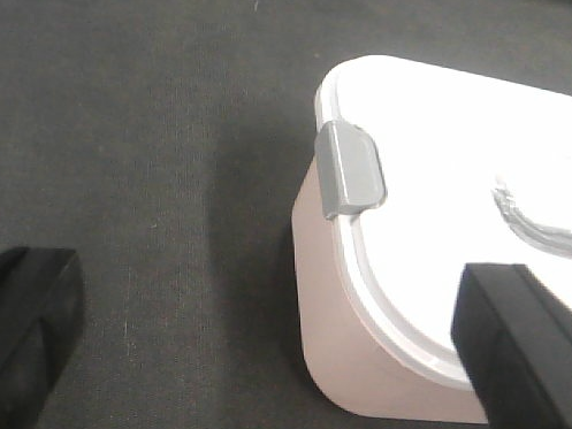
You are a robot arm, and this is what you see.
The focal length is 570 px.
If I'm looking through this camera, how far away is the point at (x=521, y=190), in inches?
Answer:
The point at (x=521, y=190) sits about 13.7 inches away.
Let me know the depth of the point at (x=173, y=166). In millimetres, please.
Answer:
508 millimetres.
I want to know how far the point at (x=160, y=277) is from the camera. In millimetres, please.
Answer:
Approximately 442 millimetres.
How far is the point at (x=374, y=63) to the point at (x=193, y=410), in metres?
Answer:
That's roughly 0.274 metres.
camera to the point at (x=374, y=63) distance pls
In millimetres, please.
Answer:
That's 412 millimetres.
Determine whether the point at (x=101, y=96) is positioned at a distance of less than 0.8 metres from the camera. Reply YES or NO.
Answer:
YES
